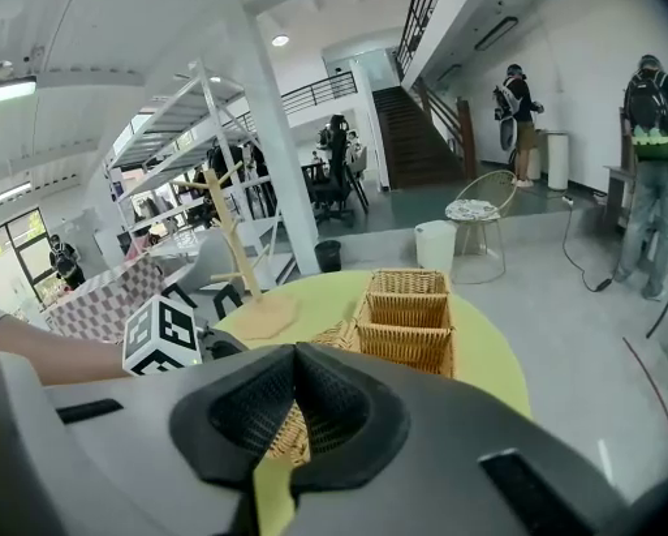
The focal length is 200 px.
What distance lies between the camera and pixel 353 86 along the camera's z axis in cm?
493.8

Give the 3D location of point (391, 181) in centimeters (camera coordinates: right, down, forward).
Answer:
(100.3, -142.4, 314.5)

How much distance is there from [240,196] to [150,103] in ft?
21.724

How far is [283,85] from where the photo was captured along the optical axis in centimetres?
499.4

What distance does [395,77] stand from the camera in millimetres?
4998

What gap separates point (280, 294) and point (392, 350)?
332 mm

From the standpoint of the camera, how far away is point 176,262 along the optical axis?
2.682 meters

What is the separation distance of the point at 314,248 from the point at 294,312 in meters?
1.482

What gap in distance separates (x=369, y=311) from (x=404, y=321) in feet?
0.201

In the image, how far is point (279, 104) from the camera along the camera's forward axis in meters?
1.319

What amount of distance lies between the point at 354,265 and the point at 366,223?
47.9cm

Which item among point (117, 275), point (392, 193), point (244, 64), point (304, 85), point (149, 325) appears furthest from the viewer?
point (304, 85)

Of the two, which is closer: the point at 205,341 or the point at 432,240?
the point at 205,341

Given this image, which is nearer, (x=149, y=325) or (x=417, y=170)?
(x=149, y=325)

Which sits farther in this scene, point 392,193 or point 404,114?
point 404,114

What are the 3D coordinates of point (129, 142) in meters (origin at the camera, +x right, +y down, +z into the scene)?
(-1.920, -1.166, 1.036)

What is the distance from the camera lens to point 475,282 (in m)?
1.419

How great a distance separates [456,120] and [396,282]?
13.746ft

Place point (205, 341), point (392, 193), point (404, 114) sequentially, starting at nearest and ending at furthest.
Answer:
1. point (205, 341)
2. point (392, 193)
3. point (404, 114)

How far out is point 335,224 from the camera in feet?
7.211

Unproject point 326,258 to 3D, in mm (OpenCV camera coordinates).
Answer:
(-72, -85, 1859)

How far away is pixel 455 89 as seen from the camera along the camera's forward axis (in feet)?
11.869

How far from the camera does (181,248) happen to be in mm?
1638
